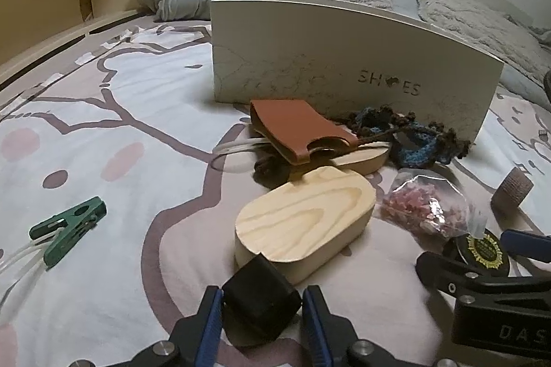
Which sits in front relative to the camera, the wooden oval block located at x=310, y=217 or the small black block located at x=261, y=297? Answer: The small black block
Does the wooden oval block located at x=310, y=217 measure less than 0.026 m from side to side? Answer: No
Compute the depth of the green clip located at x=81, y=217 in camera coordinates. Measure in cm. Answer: 13.8 cm
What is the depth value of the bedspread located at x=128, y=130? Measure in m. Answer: 0.224 m
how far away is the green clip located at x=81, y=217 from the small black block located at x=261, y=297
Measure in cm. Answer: 11.0 cm
